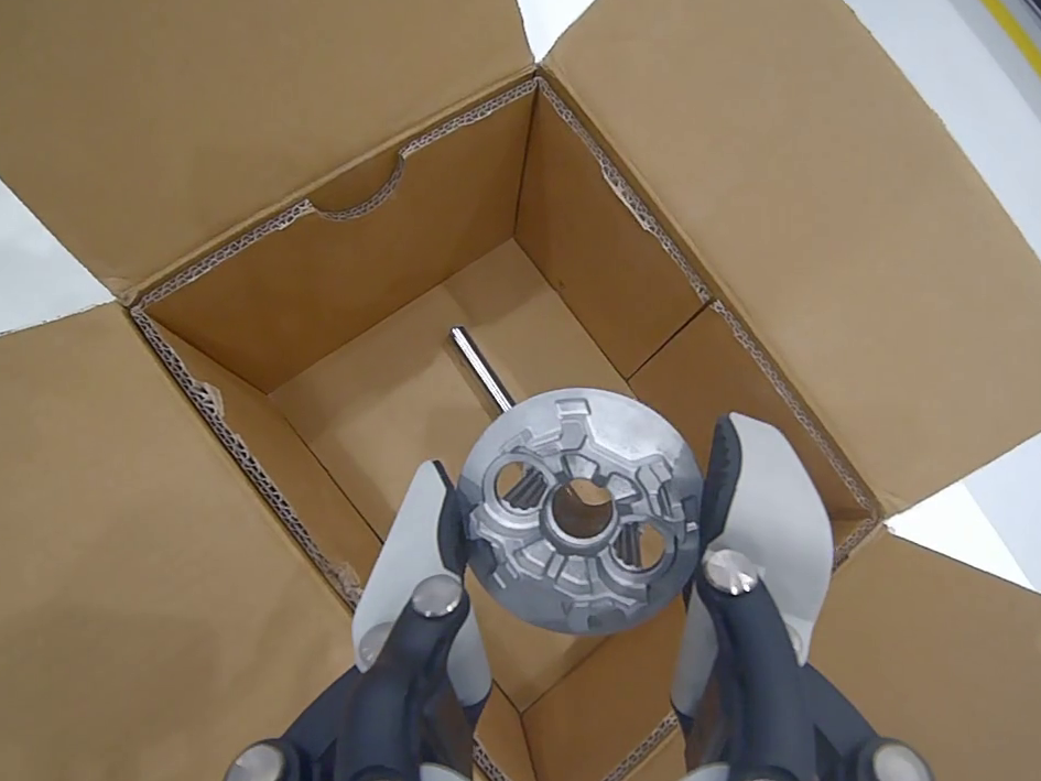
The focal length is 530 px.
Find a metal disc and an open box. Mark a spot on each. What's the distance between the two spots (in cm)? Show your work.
Metal disc: pixel (528, 512), depth ≈ 11.8 cm
Open box: pixel (794, 183), depth ≈ 25.1 cm
Offset across the image ≈ 18.3 cm
Depth offset = 25.1 - 11.8 = 13.3 cm
Total distance = √(offset across the image² + depth offset²) = √(18.3² + 13.3²) = 22.6 cm
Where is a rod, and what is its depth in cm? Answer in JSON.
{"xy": [477, 368], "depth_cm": 38.9}
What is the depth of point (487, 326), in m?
0.405
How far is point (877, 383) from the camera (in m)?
0.262
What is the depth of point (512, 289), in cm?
41.3
